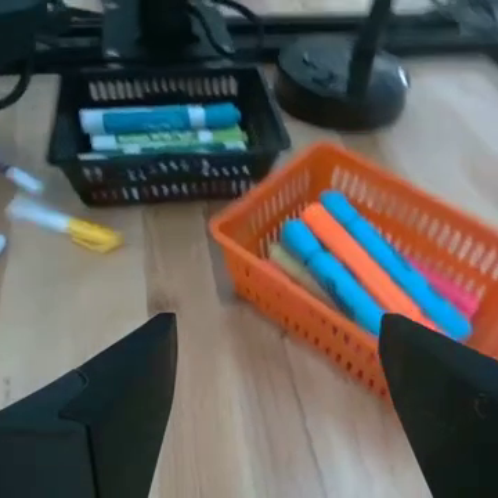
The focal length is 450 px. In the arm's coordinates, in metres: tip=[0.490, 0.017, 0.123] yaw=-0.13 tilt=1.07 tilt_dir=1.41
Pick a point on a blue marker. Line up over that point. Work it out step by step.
Blue marker: pixel (436, 306)
Where the gripper would land: (242, 477)
Gap right in the picture: about 0.102 m
Gap up in the picture: about 0.076 m
Picture right, in the arm's axes = (cos(yaw), sin(yaw)) = (cos(-0.13), sin(-0.13)) = (0.992, -0.130)
Picture up, in the arm's axes = (-sin(yaw), cos(yaw)) = (0.130, 0.992)
Move = gap right * picture right + gap up * picture up = 0.102 * (0.992, -0.130) + 0.076 * (0.130, 0.992) = (0.111, 0.062) m
Goal = tip + move = (0.490, 0.017) + (0.111, 0.062) = (0.601, 0.079) m
Distance to move = sqrt(0.111^2 + 0.062^2) = 0.127 m
Already lined up (within 0.02 m)? 0.127 >= 0.02, so no
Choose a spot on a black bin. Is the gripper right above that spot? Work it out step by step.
Black bin: pixel (154, 177)
Where the gripper would land: (242, 477)
Gap right in the picture: about -0.060 m
Gap up in the picture: about 0.179 m
Picture right, in the arm's axes = (cos(yaw), sin(yaw)) = (cos(-0.13), sin(-0.13)) = (0.992, -0.130)
Picture up, in the arm's axes = (-sin(yaw), cos(yaw)) = (0.130, 0.992)
Move = gap right * picture right + gap up * picture up = -0.060 * (0.992, -0.130) + 0.179 * (0.130, 0.992) = (-0.036, 0.185) m
Goal = tip + move = (0.490, 0.017) + (-0.036, 0.185) = (0.454, 0.202) m
Distance to move = sqrt((-0.036)^2 + 0.185^2) = 0.188 m
Lined up (within 0.02 m)? 0.188 >= 0.02, so no
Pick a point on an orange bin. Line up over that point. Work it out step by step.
Orange bin: pixel (489, 263)
Where the gripper would land: (242, 477)
Gap right in the picture: about 0.139 m
Gap up in the picture: about 0.103 m
Picture right, in the arm's axes = (cos(yaw), sin(yaw)) = (cos(-0.13), sin(-0.13)) = (0.992, -0.130)
Picture up, in the arm's axes = (-sin(yaw), cos(yaw)) = (0.130, 0.992)
Move = gap right * picture right + gap up * picture up = 0.139 * (0.992, -0.130) + 0.103 * (0.130, 0.992) = (0.151, 0.084) m
Goal = tip + move = (0.490, 0.017) + (0.151, 0.084) = (0.641, 0.101) m
Distance to move = sqrt(0.151^2 + 0.084^2) = 0.173 m
Already lined up (within 0.02 m)? 0.173 >= 0.02, so no
